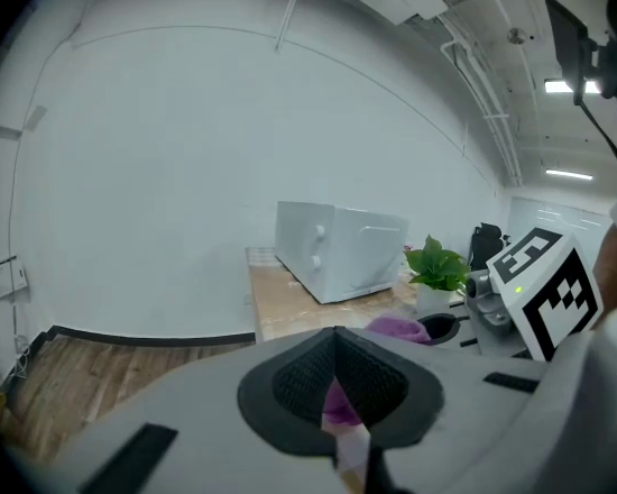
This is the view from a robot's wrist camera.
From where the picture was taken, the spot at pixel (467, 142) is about 1.670 meters away.
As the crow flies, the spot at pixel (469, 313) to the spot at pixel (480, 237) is 2.516 meters.
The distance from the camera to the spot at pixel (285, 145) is 0.938 meters.
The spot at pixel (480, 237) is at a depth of 1.543 meters.
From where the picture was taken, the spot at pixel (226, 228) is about 0.947 meters away.
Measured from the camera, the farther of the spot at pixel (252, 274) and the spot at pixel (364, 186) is the spot at pixel (364, 186).
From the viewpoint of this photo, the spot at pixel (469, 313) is 0.109 meters away.
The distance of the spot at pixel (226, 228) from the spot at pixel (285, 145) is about 0.603 meters.
